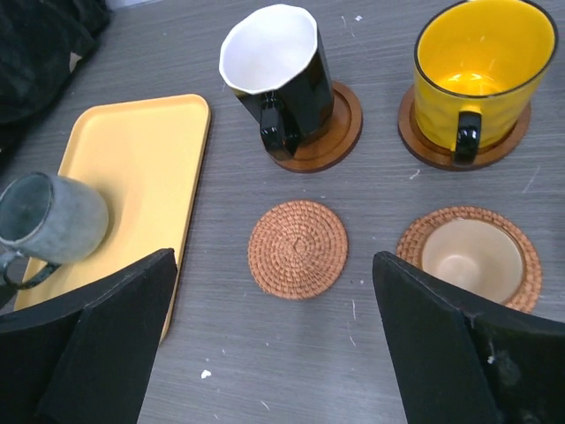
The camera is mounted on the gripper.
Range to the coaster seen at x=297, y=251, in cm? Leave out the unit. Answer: 33.2
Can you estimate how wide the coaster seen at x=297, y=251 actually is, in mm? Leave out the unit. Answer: 98
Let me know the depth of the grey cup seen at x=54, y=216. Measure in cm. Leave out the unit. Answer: 34.4
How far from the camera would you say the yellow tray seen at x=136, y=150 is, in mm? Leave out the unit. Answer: 447
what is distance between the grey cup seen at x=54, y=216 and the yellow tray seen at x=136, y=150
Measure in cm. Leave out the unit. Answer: 14.0
